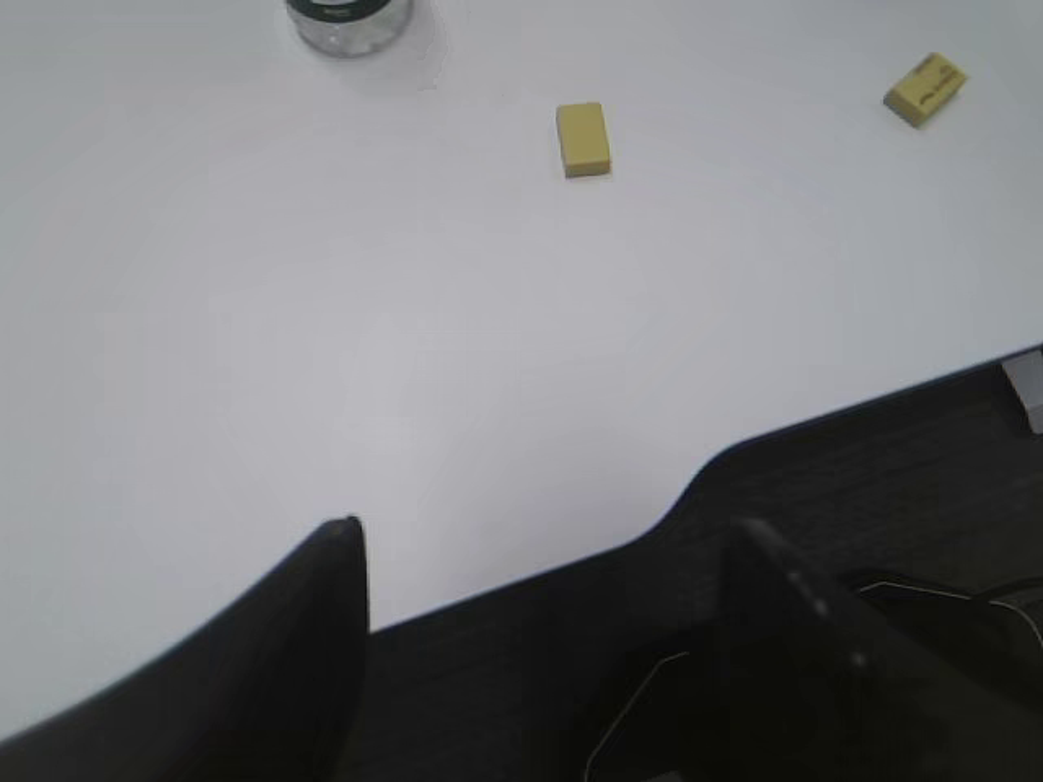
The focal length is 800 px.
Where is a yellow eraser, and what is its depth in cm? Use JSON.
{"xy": [936, 80], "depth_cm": 38.0}
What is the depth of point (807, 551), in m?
1.023
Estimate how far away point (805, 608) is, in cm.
9.0
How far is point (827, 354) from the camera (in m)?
0.346
